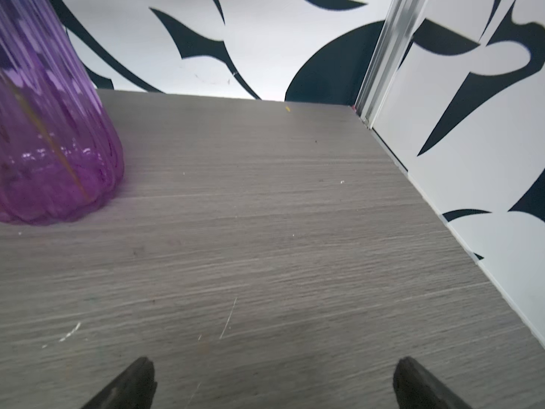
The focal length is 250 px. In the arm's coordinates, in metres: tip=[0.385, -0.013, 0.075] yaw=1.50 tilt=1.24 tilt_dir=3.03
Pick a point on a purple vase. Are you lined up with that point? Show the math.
Purple vase: pixel (30, 157)
Going straight down, the gripper lands at: (261, 406)
Offset right in the image ≈ -0.147 m
Offset up in the image ≈ 0.101 m
Image right, in the arm's axes = (cos(yaw), sin(yaw)) = (cos(1.50), sin(1.50)) = (0.071, 0.997)
Image up, in the arm's axes = (-sin(yaw), cos(yaw)) = (-0.997, 0.071)
Move = offset right × image right + offset up × image up = -0.147 × (0.071, 0.997) + 0.101 × (-0.997, 0.071) = (-0.111, -0.139) m
Target = tip + move = (0.385, -0.013) + (-0.111, -0.139) = (0.274, -0.152) m
Length of the move = √((-0.111)² + (-0.139)²) = 0.178 m
Lined up (within 0.02 m)? 0.178 ≥ 0.02, so no
